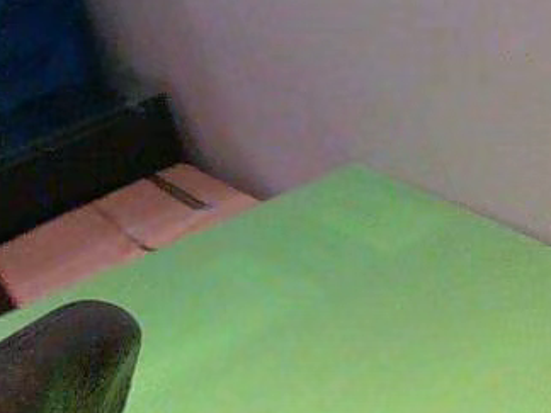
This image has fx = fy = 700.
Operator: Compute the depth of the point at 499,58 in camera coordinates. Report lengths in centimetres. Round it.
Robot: 48cm
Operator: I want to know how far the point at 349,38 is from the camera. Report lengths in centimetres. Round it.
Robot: 62cm
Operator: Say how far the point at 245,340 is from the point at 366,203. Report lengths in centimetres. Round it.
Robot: 20cm
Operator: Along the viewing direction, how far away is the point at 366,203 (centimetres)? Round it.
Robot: 62cm
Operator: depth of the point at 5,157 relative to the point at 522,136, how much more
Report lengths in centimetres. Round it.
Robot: 43cm
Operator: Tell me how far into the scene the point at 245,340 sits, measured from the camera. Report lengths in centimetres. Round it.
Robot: 48cm
